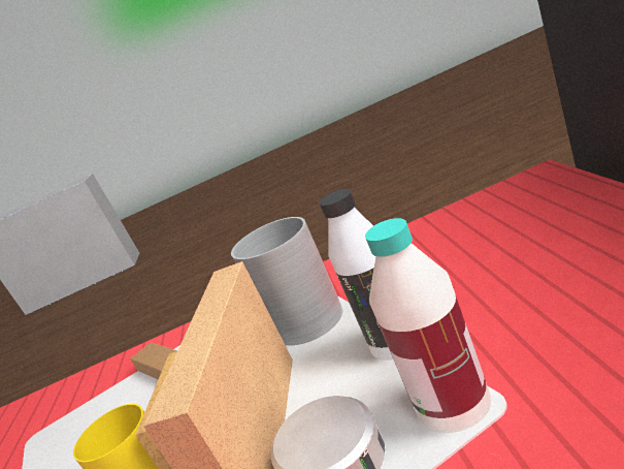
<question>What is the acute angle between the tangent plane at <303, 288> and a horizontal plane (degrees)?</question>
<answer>89°</answer>
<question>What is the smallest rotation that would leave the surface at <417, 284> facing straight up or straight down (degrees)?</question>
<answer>63°</answer>
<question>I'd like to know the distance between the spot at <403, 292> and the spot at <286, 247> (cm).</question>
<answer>21.3 cm</answer>
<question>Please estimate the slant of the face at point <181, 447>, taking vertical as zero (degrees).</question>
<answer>0°</answer>
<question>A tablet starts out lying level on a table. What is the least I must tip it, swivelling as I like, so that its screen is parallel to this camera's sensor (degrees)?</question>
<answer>69°</answer>
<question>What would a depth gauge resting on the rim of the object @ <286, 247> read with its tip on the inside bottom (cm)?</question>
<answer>11.5 cm</answer>
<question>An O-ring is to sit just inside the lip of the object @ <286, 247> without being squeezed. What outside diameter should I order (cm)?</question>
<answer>8.5 cm</answer>
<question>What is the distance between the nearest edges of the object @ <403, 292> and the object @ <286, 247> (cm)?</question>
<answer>16.4 cm</answer>
